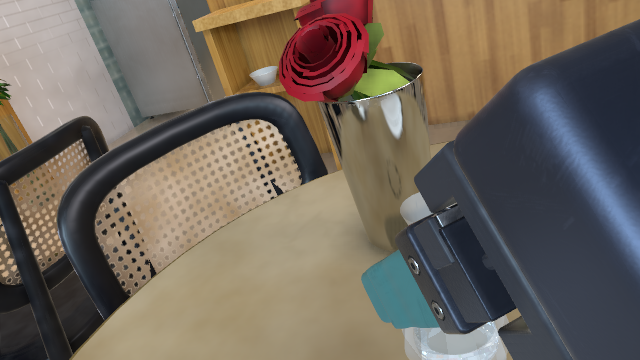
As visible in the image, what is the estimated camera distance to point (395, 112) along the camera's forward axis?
0.333 metres

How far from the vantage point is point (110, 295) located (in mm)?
614

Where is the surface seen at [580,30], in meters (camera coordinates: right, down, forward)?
(1.158, -0.664, 2.087)

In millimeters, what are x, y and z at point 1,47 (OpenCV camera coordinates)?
(-2138, -889, 3152)

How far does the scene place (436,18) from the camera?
7.340 ft

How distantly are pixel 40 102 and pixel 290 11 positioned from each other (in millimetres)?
2217

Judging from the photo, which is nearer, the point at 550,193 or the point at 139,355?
the point at 550,193

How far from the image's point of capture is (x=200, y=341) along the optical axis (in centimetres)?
36.5

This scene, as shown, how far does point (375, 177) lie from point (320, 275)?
0.329 feet

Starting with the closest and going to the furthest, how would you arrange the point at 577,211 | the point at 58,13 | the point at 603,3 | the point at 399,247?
the point at 577,211 → the point at 399,247 → the point at 603,3 → the point at 58,13

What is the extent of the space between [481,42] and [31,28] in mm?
3084

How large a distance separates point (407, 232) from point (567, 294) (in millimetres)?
38

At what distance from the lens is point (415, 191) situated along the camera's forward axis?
1.215 feet

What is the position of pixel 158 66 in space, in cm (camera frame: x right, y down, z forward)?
(-136.7, -96.1, 397.6)

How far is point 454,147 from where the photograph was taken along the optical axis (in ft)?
0.278

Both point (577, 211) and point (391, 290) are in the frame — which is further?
point (391, 290)

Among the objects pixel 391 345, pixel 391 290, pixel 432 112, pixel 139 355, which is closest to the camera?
pixel 391 290

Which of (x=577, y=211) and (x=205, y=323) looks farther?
(x=205, y=323)

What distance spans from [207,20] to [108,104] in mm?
2272

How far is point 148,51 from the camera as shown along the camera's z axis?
3.930 meters

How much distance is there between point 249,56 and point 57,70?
1.982m

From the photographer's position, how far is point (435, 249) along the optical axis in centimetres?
9.6

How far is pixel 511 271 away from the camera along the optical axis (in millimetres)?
84
